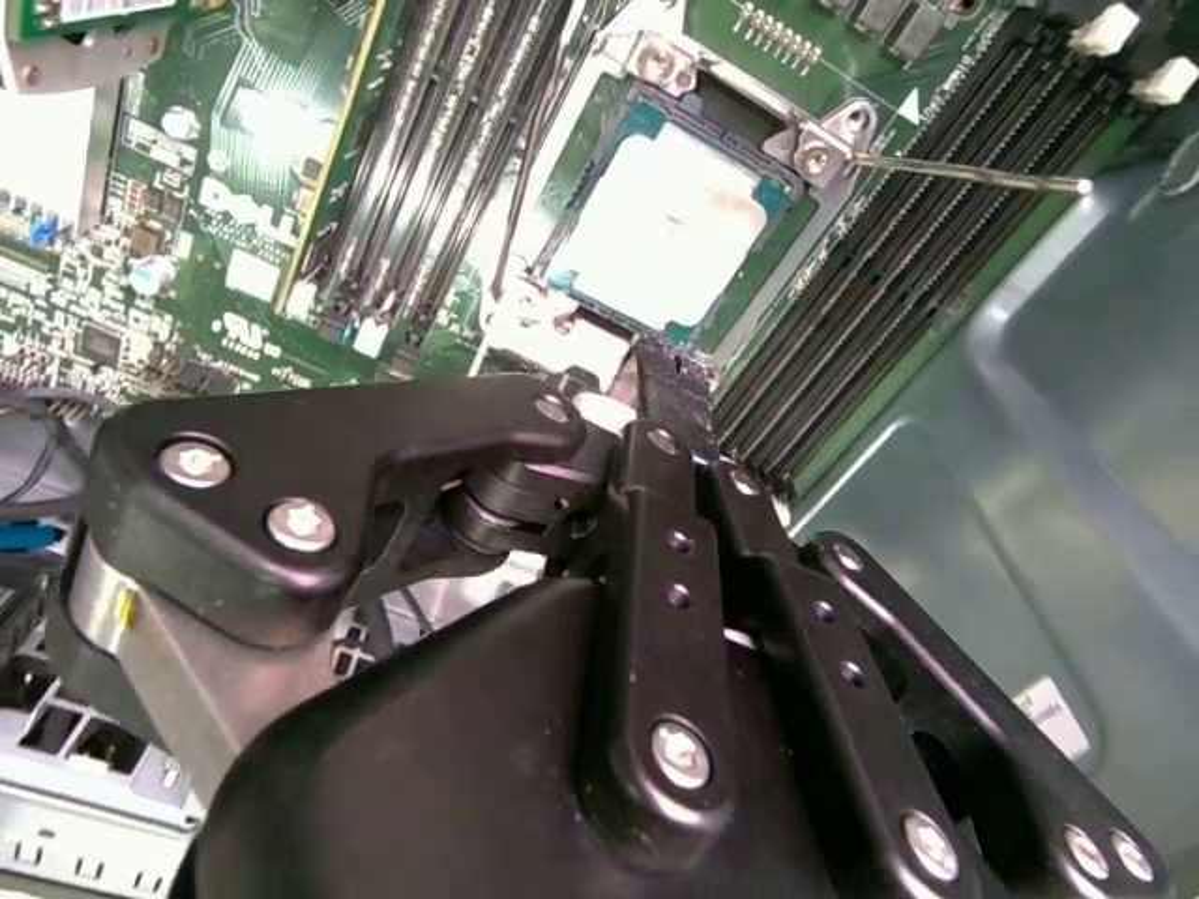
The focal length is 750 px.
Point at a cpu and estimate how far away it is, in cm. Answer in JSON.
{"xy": [666, 225], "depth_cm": 19.1}
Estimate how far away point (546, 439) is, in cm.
10.8
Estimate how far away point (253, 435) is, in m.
0.078
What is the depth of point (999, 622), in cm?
16.5
